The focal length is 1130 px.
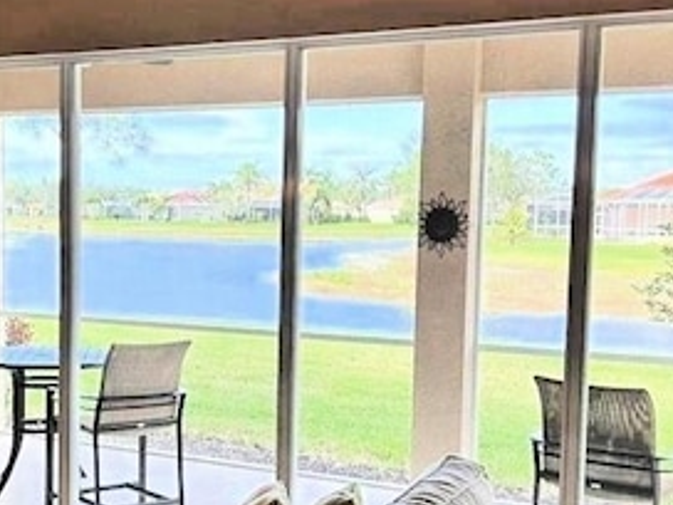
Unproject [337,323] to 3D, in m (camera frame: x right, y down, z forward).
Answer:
(0.00, 0.28, 4.57)

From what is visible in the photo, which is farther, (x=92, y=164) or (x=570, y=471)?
(x=92, y=164)

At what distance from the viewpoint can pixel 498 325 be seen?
4333 millimetres

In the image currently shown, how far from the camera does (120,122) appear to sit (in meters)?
4.93

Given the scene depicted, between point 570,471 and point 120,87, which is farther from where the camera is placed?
point 120,87

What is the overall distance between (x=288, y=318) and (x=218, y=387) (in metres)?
0.52

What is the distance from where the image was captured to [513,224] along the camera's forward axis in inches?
169

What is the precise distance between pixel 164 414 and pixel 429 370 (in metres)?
1.25

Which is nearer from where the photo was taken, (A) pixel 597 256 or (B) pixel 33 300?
(A) pixel 597 256

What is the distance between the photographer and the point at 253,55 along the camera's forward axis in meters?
4.60

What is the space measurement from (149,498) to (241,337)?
94 centimetres

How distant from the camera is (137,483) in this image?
5.07m

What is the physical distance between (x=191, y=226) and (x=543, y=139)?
5.00 feet

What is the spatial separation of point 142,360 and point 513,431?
163 centimetres

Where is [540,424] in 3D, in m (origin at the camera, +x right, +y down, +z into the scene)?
(0.73, 0.63, 4.24)

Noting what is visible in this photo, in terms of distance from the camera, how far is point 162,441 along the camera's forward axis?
502 centimetres

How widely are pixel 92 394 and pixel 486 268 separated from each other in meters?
1.89

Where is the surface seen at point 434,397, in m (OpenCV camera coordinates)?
(0.37, 0.57, 4.48)

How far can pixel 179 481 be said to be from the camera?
5.03 metres

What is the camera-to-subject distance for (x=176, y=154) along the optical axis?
4.88 metres

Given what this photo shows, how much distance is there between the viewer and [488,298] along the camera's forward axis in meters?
4.35
